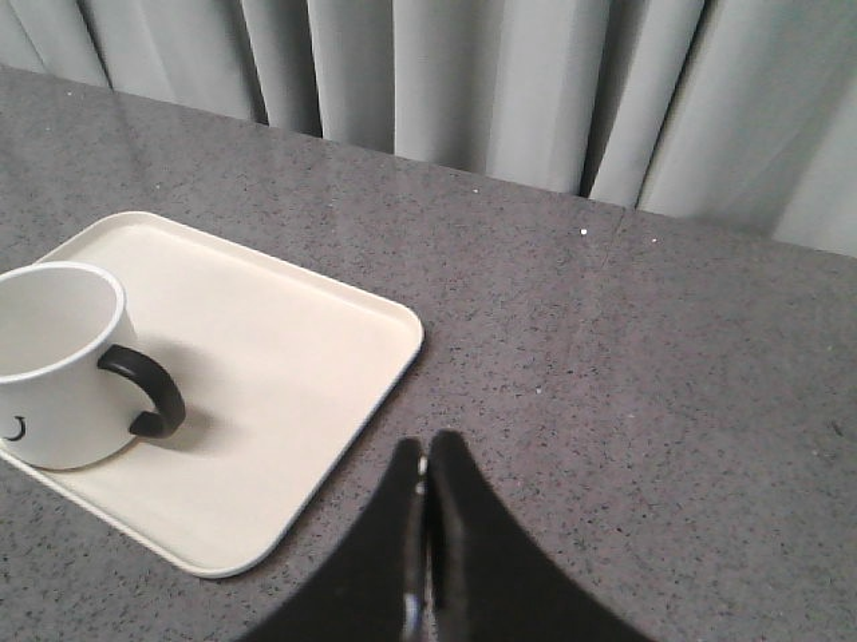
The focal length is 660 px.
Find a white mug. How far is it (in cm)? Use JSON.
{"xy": [70, 413], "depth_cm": 35.2}
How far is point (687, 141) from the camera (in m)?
0.532
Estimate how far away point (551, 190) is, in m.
0.612
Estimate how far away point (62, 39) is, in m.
0.735
